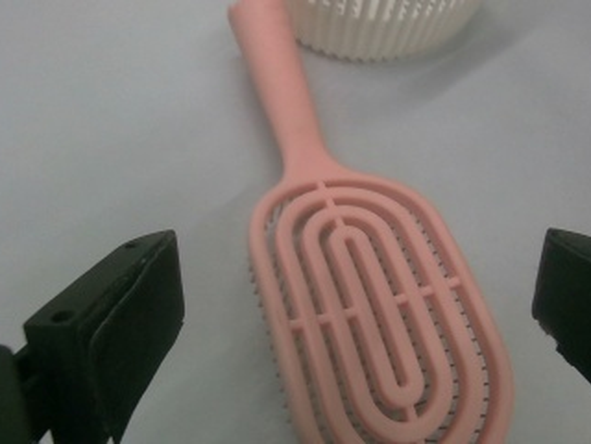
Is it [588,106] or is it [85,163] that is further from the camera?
[588,106]

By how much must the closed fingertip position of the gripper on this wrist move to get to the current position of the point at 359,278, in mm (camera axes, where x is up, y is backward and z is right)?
(-12, -26, 7)

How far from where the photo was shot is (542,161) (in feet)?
0.677

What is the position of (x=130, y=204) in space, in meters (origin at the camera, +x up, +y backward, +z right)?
(0.008, -0.181, -0.073)

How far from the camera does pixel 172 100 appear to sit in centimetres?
20.8

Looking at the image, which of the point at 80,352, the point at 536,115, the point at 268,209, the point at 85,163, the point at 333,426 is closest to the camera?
the point at 80,352

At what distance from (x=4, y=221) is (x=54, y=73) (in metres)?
0.084

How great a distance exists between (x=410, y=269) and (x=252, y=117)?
0.374ft

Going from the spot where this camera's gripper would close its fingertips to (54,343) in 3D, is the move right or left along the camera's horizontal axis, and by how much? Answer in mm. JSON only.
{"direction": "left", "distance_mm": 51}

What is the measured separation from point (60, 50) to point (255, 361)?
19.2 cm

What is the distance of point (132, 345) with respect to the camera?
73mm

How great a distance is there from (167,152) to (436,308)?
5.48 inches

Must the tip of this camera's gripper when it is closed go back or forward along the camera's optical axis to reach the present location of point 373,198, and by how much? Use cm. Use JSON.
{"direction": "forward", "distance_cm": 3.9}

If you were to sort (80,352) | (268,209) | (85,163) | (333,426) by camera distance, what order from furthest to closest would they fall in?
(85,163)
(268,209)
(333,426)
(80,352)

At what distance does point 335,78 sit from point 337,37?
21 millimetres

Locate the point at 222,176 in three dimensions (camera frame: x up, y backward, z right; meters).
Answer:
(0.021, -0.190, -0.034)

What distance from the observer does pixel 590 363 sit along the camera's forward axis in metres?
0.074

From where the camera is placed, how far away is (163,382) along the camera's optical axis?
0.150 metres

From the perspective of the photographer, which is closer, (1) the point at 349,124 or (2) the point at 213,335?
(2) the point at 213,335

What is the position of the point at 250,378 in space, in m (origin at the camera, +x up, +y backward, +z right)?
(-0.059, -0.152, -0.017)

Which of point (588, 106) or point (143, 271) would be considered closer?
point (143, 271)

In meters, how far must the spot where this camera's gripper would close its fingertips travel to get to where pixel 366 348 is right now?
0.034

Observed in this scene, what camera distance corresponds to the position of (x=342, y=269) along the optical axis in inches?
5.31

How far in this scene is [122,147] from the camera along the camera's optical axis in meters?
0.194

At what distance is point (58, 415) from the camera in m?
0.063

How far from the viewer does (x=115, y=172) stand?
0.188 meters

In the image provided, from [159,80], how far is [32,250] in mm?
103
